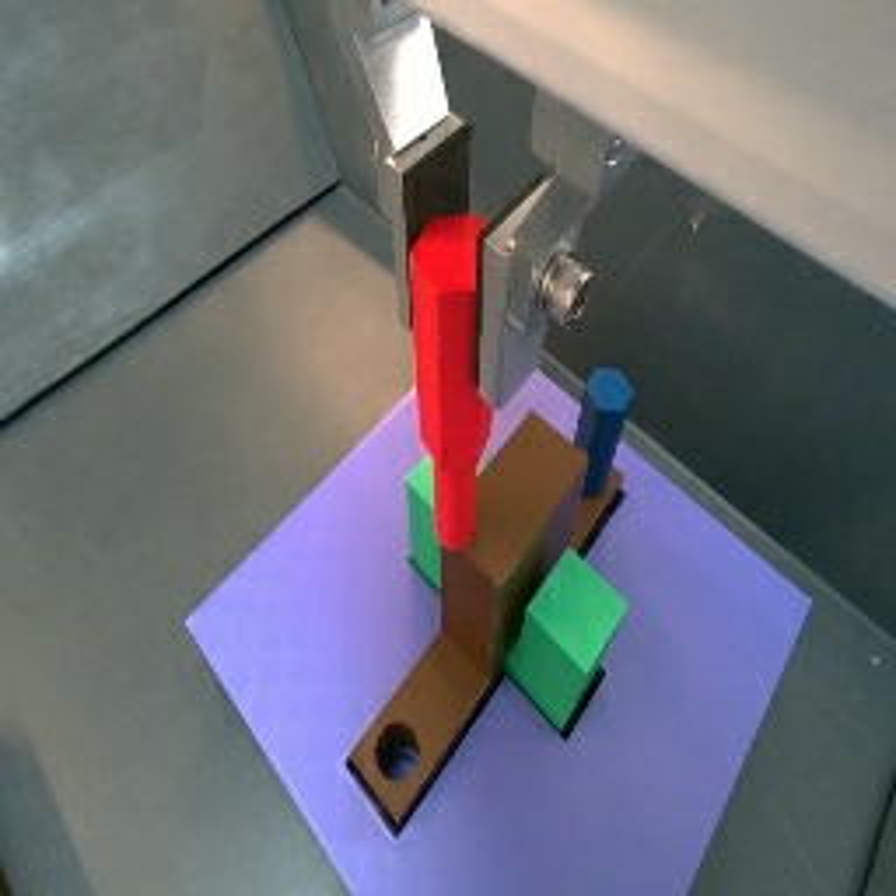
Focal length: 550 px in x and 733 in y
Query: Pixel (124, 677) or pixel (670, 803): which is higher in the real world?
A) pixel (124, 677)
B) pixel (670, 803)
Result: B
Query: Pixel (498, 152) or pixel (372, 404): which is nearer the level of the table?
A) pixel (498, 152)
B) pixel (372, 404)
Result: B
